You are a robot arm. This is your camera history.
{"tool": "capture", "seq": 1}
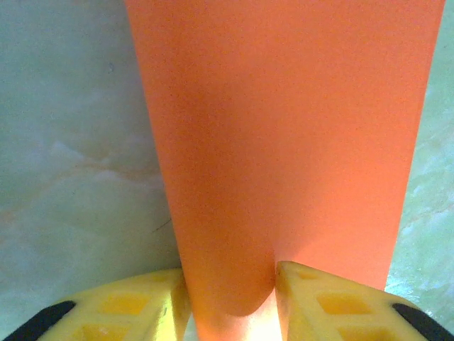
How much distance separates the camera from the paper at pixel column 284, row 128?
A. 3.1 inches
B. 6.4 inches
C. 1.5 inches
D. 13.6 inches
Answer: A
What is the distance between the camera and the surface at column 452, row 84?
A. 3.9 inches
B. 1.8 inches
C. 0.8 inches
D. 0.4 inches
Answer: A
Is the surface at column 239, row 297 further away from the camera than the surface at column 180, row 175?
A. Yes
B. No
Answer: A
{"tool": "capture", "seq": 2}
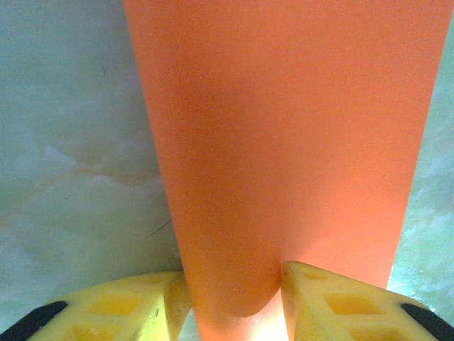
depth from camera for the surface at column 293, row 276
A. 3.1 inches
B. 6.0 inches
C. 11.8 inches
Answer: A
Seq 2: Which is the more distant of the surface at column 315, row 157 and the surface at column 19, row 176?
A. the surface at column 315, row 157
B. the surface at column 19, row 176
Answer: A
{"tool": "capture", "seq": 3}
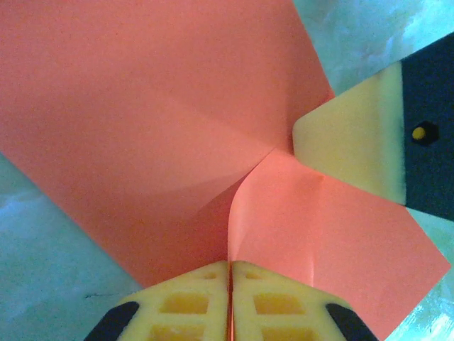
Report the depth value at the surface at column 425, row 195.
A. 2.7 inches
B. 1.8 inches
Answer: A
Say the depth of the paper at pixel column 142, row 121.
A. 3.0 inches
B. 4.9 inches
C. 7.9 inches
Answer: A
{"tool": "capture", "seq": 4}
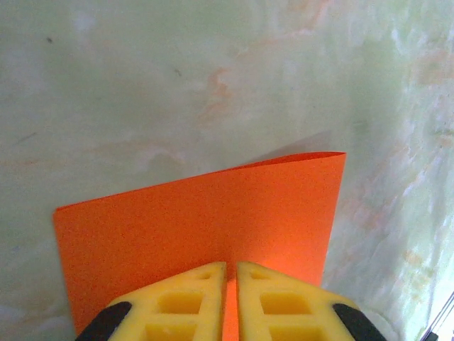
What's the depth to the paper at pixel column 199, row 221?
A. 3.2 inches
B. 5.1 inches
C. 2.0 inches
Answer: A
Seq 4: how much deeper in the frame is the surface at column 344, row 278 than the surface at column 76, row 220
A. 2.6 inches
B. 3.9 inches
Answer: B
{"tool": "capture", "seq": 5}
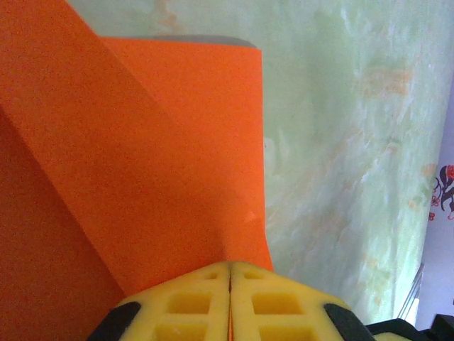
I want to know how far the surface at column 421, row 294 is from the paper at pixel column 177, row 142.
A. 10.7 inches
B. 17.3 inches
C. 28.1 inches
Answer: C
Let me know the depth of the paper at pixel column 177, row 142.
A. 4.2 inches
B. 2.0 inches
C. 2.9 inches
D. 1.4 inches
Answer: C
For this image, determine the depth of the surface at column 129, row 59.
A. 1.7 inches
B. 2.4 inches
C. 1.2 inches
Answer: B
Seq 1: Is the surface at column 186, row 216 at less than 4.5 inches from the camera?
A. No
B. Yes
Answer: B
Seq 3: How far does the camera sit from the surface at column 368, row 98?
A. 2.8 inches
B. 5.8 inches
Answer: A
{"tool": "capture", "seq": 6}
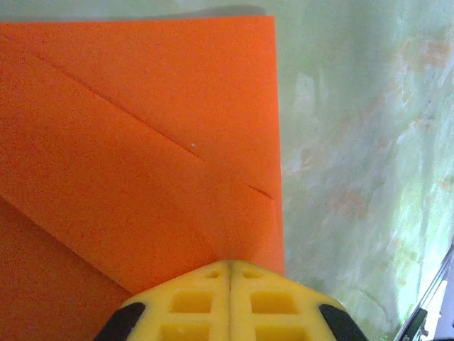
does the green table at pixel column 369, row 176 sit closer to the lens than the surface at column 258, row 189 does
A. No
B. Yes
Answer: A
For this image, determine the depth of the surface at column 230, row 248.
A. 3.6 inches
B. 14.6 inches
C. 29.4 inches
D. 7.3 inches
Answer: A
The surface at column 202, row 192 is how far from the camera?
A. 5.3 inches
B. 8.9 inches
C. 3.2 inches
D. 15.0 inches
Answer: C
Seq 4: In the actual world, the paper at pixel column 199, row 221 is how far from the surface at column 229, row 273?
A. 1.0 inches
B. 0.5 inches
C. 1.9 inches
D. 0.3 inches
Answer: A
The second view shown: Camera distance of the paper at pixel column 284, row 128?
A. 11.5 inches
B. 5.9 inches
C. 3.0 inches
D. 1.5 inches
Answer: C
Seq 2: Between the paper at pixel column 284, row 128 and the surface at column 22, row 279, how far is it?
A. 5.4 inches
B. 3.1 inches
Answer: B
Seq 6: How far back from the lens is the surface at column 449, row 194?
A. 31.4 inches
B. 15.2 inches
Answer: B
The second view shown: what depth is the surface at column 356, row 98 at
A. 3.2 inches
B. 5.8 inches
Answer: A
